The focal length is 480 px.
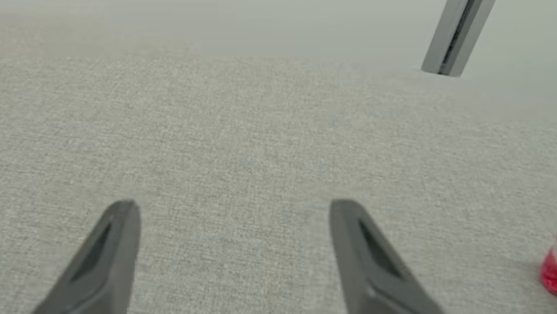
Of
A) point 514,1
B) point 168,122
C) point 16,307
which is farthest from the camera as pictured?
point 514,1

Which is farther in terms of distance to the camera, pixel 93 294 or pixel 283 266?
pixel 283 266

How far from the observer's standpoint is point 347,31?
811mm

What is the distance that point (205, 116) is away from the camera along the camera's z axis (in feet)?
1.032

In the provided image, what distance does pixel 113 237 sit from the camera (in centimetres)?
8.6

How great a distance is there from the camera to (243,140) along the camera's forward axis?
298 mm

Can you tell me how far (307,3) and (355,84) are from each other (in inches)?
16.79

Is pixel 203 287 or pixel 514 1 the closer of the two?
pixel 203 287

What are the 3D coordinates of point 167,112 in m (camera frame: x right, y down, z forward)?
(-0.073, -0.029, 0.312)

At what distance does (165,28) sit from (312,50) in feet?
0.838

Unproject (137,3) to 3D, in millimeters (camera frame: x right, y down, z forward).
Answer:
(-242, -262, 812)

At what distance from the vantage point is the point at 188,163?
268 mm

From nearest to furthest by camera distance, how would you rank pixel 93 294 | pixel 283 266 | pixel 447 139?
pixel 93 294
pixel 283 266
pixel 447 139

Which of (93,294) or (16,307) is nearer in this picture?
(93,294)

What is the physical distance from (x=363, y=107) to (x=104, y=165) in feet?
0.647

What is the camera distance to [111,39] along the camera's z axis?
413mm

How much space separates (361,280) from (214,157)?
0.201 metres

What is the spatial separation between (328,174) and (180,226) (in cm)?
9.6

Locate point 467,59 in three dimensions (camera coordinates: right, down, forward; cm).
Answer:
(31.2, -16.2, 82.4)

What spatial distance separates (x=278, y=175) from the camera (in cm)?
27.3

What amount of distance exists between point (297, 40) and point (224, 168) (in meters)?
0.595

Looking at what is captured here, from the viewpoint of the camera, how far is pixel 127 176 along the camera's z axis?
25.1 cm

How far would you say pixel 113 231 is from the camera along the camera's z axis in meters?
0.088
